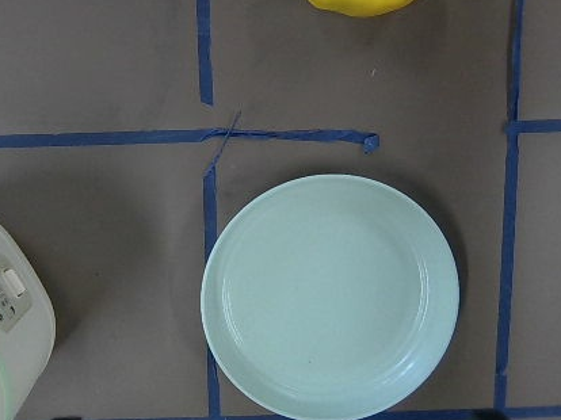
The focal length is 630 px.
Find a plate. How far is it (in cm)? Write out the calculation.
Location: (332, 291)
Edges: (201, 298), (458, 298)
Span in the image = 458 - 201 = 257 px
Real span ≈ 20.0 cm
Depth = focal length × real span / span in the image = 630 × 20.0 / 257 = 49.0 cm
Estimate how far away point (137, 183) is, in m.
0.50
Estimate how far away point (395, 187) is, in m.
0.50
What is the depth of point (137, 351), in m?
0.52
